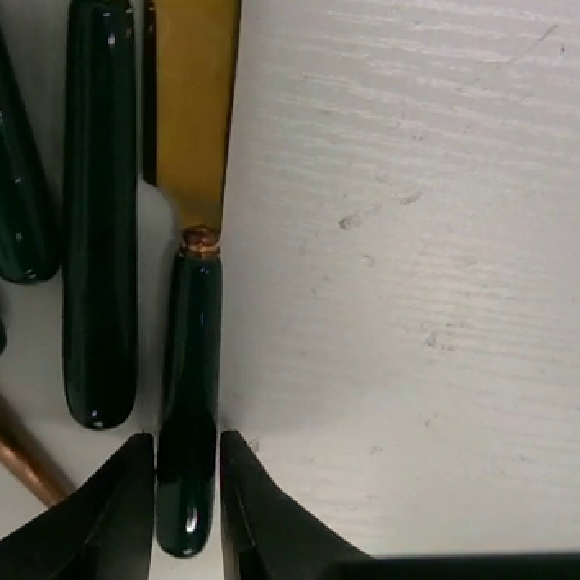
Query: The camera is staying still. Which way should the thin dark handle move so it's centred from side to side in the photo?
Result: Right.
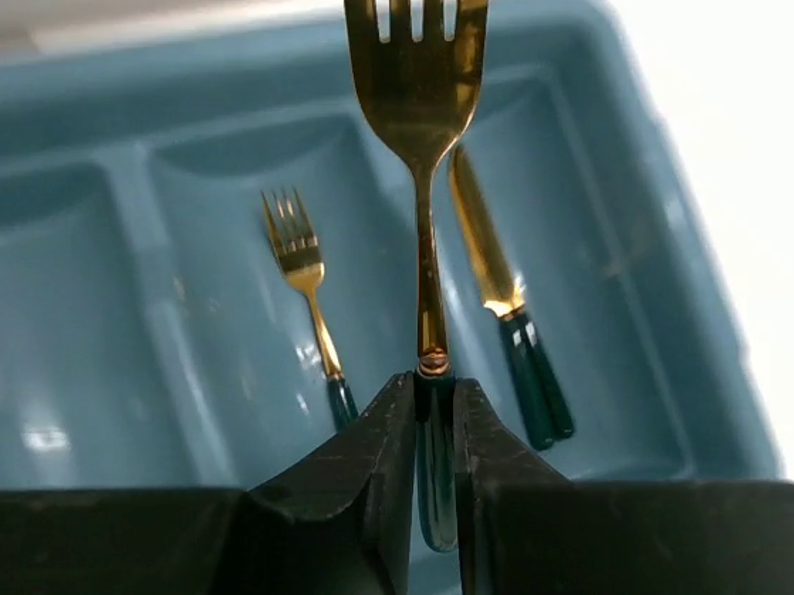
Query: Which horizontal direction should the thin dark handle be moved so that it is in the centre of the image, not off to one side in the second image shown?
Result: Left.
